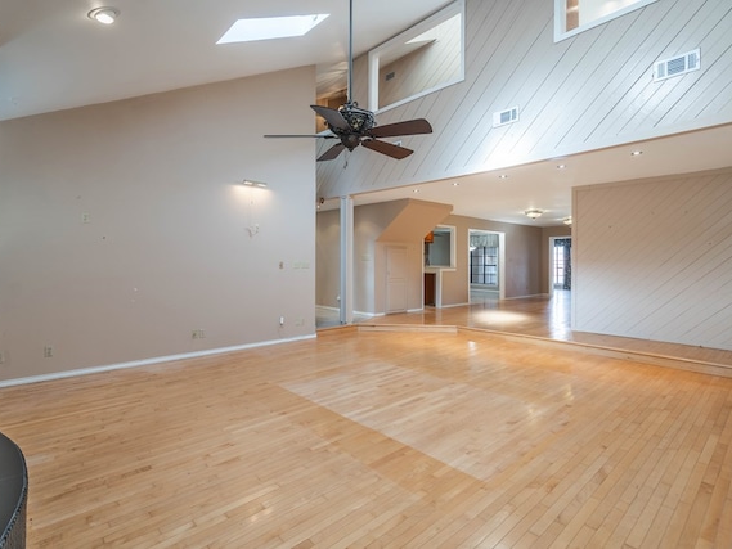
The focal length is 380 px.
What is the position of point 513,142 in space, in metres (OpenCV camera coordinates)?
(1.96, -1.76, 4.94)

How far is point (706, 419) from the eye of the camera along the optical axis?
3.24 meters

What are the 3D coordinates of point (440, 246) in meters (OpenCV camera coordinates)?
(2.36, -0.90, 11.81)

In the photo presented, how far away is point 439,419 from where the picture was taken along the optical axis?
327 centimetres

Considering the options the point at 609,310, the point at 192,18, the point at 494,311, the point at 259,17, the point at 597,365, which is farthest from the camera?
the point at 494,311

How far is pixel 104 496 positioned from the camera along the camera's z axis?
223 centimetres

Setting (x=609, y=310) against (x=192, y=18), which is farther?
(x=609, y=310)

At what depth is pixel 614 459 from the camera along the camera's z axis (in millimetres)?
2578

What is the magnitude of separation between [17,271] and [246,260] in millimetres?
2617

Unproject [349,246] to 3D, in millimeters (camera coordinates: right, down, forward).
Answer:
(-337, -581, 7682)

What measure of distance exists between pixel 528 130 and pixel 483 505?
4.40 meters

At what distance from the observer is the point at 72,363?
14.9ft

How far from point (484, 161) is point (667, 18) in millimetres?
2267

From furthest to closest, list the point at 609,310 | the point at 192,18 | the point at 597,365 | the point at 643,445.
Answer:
1. the point at 609,310
2. the point at 597,365
3. the point at 192,18
4. the point at 643,445

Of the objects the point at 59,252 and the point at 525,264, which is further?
the point at 525,264

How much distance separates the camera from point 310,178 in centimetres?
663

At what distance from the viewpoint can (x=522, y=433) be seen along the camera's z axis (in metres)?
2.98

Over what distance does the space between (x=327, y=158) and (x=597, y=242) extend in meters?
4.94

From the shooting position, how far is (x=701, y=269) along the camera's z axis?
17.7 ft

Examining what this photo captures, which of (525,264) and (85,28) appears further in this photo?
(525,264)

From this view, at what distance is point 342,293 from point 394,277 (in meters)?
1.73

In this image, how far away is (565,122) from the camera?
4.46m

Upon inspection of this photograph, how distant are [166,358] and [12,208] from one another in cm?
241
